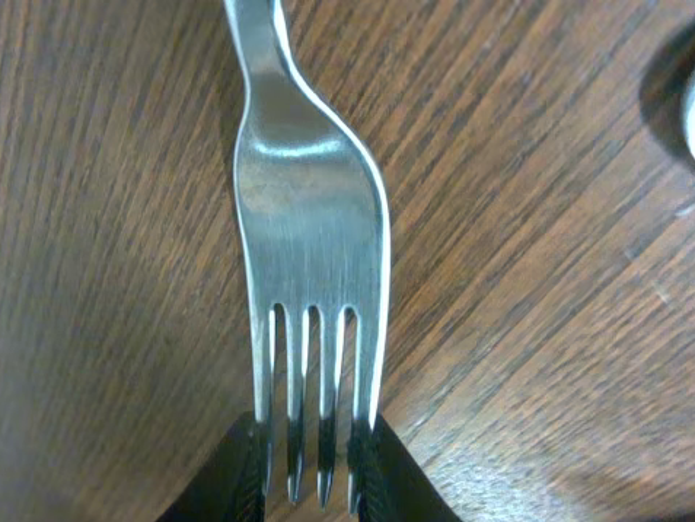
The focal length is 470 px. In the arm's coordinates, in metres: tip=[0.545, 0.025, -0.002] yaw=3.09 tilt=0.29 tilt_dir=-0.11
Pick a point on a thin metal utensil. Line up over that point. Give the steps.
Thin metal utensil: at (311, 203)
Going straight down, the gripper lands at: (312, 423)
Error right in the picture ≈ 0.000 m
Error up in the picture ≈ 0.047 m
Picture right, in the arm's axes = (cos(yaw), sin(yaw)) = (cos(3.09), sin(3.09)) = (-0.999, 0.052)
Picture up, in the arm's axes = (-sin(yaw), cos(yaw)) = (-0.052, -0.999)
Move = error right * picture right + error up * picture up = 0.000 * (-0.999, 0.052) + 0.047 * (-0.052, -0.999) = (-0.002, -0.047) m
New position = tip + move = (0.545, 0.025) + (-0.002, -0.047) = (0.543, -0.022) m
Length of the move = sqrt((-0.002)^2 + (-0.047)^2) = 0.047 m
Lined up before the move (within 0.02 m)? 0.047 >= 0.02, so no
